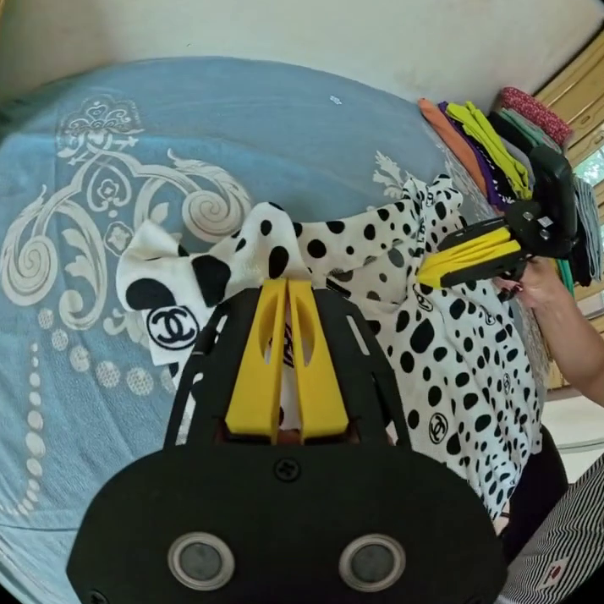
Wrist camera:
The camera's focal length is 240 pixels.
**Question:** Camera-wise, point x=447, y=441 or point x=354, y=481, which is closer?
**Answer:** In this photo, of point x=447, y=441 and point x=354, y=481, the one closer to the camera is point x=354, y=481.

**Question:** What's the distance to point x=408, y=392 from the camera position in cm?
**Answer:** Looking through the camera, point x=408, y=392 is about 23.0 centimeters away.

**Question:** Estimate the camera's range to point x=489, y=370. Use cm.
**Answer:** The camera is separated from point x=489, y=370 by 30.6 centimeters.

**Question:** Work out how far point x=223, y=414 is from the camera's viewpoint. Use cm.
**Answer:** The camera depth at point x=223, y=414 is 6.4 centimeters.

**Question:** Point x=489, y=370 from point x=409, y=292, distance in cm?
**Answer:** In the real scene, point x=489, y=370 and point x=409, y=292 are separated by 21.9 centimeters, point to point.

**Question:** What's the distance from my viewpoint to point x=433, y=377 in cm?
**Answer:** The depth of point x=433, y=377 is 25.3 centimeters.

